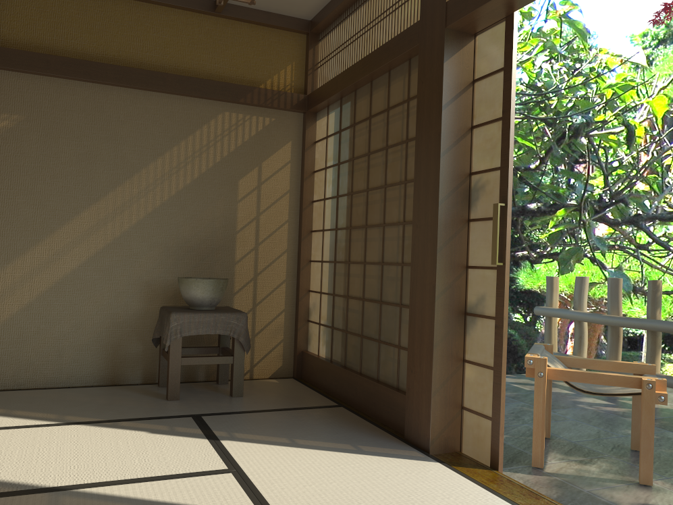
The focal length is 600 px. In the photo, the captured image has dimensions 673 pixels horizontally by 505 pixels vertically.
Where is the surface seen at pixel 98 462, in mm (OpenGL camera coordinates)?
(-1102, -972, -2774)

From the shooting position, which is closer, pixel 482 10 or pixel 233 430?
pixel 482 10

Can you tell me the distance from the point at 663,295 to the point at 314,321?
534 cm

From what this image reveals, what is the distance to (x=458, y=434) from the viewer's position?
3.18 metres

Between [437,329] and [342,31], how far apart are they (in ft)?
8.59

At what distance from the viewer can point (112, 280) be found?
14.7 ft

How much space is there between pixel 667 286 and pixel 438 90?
6.12 meters

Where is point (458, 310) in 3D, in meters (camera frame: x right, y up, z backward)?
(0.65, -0.31, -3.18)

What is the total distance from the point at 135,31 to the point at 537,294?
6550 millimetres

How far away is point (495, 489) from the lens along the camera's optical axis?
2659mm

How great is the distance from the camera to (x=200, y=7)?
4.66 meters

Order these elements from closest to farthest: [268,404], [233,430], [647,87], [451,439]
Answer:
[451,439]
[233,430]
[268,404]
[647,87]

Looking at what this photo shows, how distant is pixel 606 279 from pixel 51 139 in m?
7.10

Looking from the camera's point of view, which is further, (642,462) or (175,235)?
(175,235)

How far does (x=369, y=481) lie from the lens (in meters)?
2.66

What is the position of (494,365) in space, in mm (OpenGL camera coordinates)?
(780, -558, -2955)

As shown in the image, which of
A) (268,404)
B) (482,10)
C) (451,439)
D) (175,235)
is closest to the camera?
(482,10)

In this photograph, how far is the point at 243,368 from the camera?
4.20 metres

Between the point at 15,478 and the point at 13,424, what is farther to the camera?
the point at 13,424

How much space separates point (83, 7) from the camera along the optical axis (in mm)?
4387

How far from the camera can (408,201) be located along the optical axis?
11.8 feet

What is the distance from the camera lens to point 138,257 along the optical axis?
454cm

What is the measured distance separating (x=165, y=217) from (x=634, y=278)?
6375 millimetres
